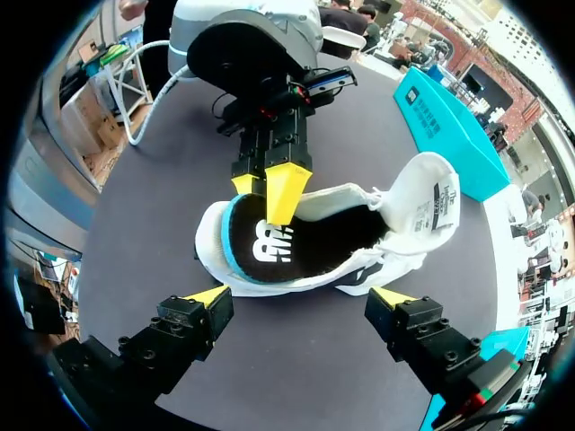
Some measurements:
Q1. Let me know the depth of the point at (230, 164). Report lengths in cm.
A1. Its depth is about 25.7 cm.

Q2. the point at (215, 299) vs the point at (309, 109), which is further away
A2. It's the point at (309, 109).

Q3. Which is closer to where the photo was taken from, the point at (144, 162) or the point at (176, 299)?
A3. The point at (176, 299), it seems.

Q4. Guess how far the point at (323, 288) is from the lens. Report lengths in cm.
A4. 22.1 cm.

